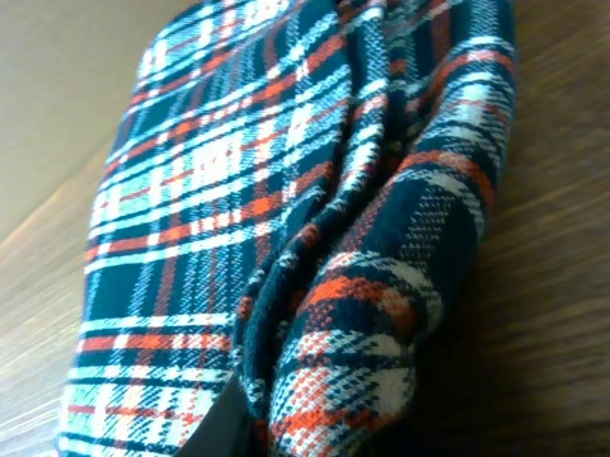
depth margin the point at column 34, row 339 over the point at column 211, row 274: 139 mm
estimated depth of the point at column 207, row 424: 63 mm
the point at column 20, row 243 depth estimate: 397 mm
